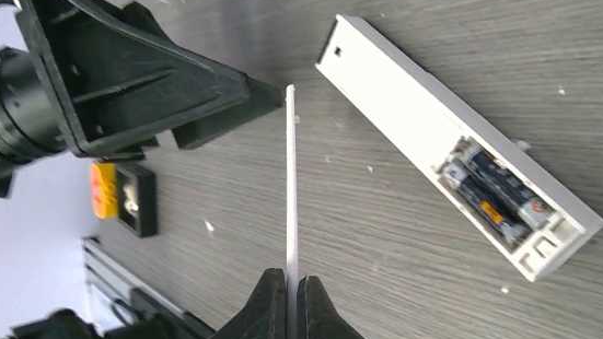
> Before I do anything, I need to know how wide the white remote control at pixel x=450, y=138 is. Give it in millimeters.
Best guess: 33 mm.
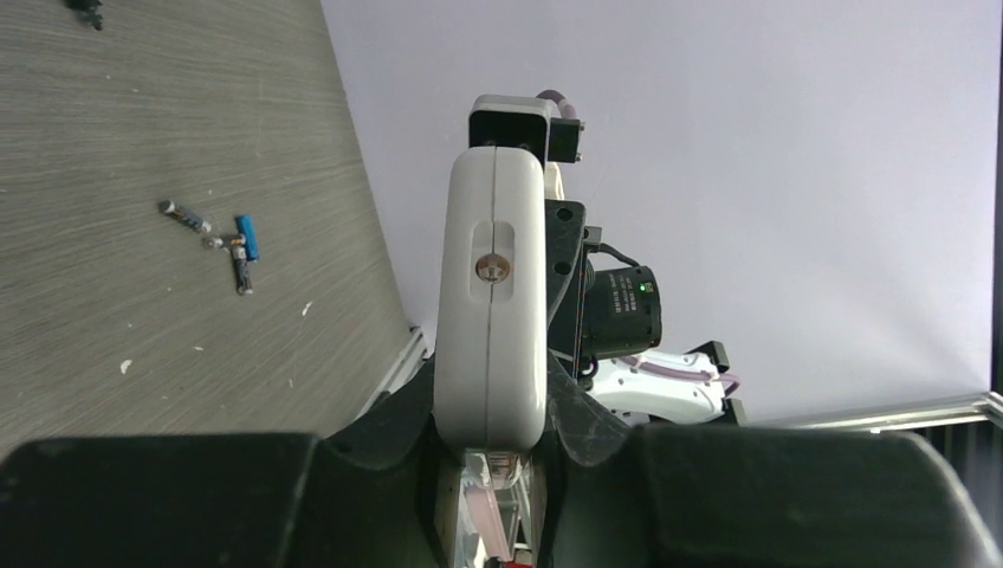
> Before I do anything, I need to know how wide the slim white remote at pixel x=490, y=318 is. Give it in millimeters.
Best guess: 18 mm.
